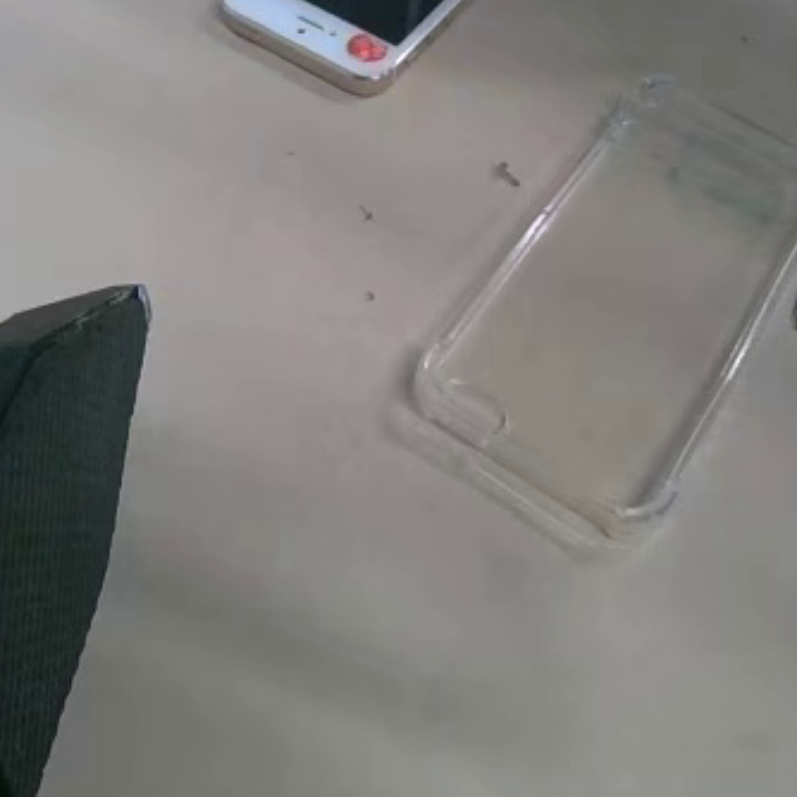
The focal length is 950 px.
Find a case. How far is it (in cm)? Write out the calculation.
Pixel: (635, 309)
Edge pixels: (501, 247), (739, 375)
Apparent span = sqrt((739 - 501)^2 + (375 - 247)^2) = 270 px
Actual span: about 6.2 cm
Distance from the camera = focal length * actual span / apparent span = 950 * 6.2 / 270 = 21.8 cm
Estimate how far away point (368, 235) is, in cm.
22.8
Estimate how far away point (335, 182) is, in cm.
23.6
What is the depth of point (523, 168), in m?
0.245
